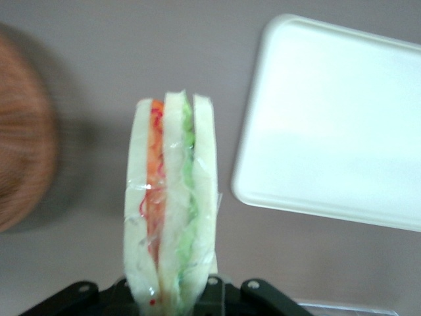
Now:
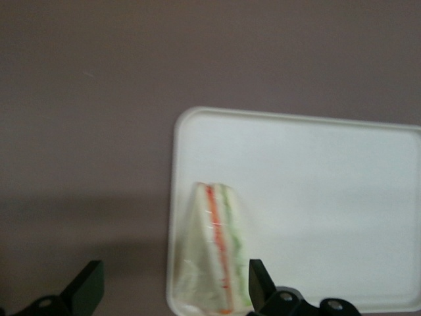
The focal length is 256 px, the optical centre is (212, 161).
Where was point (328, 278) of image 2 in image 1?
[367, 196]
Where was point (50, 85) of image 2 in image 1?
out of view
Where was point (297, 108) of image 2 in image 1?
[382, 32]
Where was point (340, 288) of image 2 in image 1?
[374, 206]
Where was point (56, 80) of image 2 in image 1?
out of view
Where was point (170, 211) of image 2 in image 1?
[244, 117]
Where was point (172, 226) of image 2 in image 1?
[244, 130]
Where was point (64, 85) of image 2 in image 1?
out of view
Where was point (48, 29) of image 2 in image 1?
out of view
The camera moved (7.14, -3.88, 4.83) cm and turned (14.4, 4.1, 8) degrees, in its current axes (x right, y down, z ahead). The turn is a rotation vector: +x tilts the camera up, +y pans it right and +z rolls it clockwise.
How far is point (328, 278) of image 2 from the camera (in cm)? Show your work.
In image 1: (367, 196)
Lens distortion: small
With the camera's turn undone = (367, 196) rotated by (-14.4, -4.1, -8) degrees = (359, 240)
Disparity in y = 240 - 278 = -38 px
Pixels from centre = 240 - 161 = 79 px
Depth = (focal length * move down - pixels from centre * move ahead) / disparity = (256 * (-3.88) - 79 * 4.83) / (-38) = (-993.28 - 381.57) / (-38) = -1374.85 / (-38) = 36.2 cm
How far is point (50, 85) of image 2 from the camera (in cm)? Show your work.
In image 1: out of view, so can't triangulate
Estimated depth ≈ 31.4 cm
